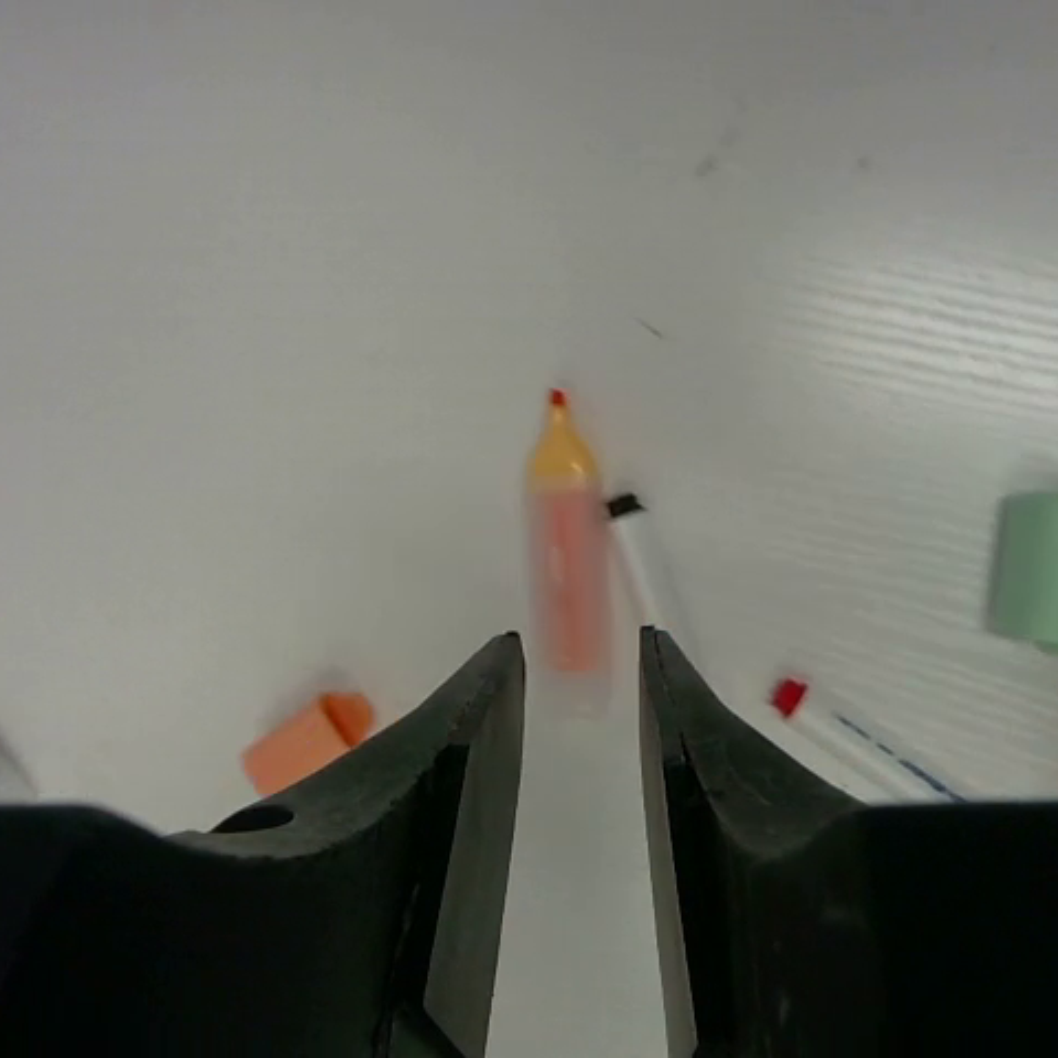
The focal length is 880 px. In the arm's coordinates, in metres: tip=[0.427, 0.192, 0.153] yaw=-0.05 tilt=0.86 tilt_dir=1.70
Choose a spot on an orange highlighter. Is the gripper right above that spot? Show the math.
Orange highlighter: at (567, 578)
Going straight down, the gripper lands at: (679, 584)
Error right in the picture: about -0.033 m
Error up in the picture: about 0.002 m
Picture right, in the arm's axes = (cos(yaw), sin(yaw)) = (cos(-0.05), sin(-0.05)) = (0.999, -0.050)
Picture up, in the arm's axes = (-sin(yaw), cos(yaw)) = (0.050, 0.999)
Move = error right * picture right + error up * picture up = -0.033 * (0.999, -0.050) + 0.002 * (0.050, 0.999) = (-0.033, 0.004) m
Goal = tip + move = (0.427, 0.192) + (-0.033, 0.004) = (0.394, 0.196) m
Length of the move = sqrt((-0.033)^2 + 0.004^2) = 0.033 m
Lined up (within 0.02 m)? 0.033 >= 0.02, so no
